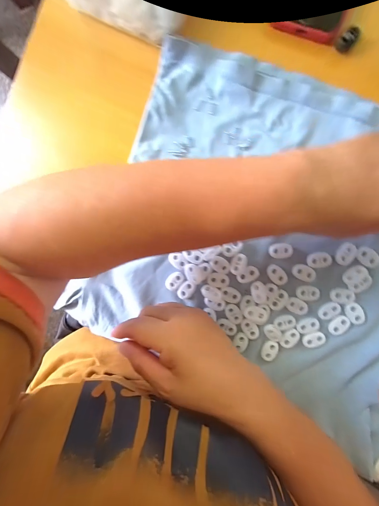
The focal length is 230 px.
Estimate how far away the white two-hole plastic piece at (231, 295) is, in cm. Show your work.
Endpoints: (223, 295), (241, 295)
True size ≈ 1.9 cm
Size in the image = 241 − 223 = 18 px
Distance from the camera = focal length × true size / size in the image = 230 × 1.9 / 18 = 24.3 cm
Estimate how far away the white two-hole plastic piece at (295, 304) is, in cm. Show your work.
Endpoints: (287, 302), (307, 311)
True size ≈ 2.3 cm
Size in the image = √((307 − 287)² + (311 − 302)²) = 22 px
Distance from the camera = focal length × true size / size in the image = 230 × 2.3 / 22 = 24.0 cm
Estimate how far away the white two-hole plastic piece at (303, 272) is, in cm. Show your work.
Endpoints: (293, 267), (315, 279)
True size ≈ 2.5 cm
Size in the image = √((315 − 293)² + (279 − 267)²) = 25 px
Distance from the camera = focal length × true size / size in the image = 230 × 2.5 / 25 = 23.0 cm
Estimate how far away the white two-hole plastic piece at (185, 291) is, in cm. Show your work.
Endpoints: (191, 283), (181, 299)
True size ≈ 2.0 cm
Size in the image = √((191 − 181)² + (299 − 283)²) = 19 px
Distance from the camera = focal length × true size / size in the image = 230 × 2.0 / 19 = 24.2 cm
